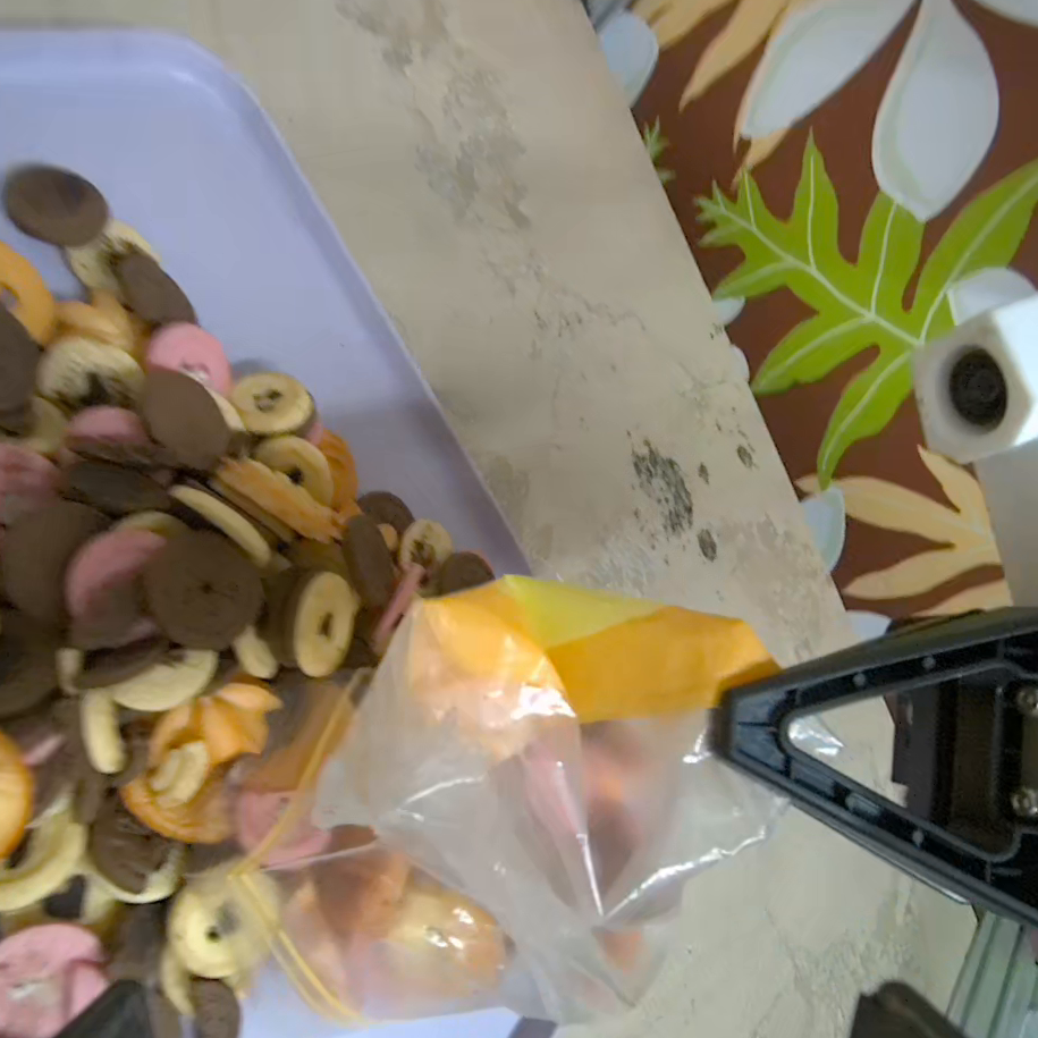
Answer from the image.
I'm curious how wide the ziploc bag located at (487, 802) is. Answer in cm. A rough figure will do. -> Around 10 cm
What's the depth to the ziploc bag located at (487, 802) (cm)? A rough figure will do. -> Around 16 cm
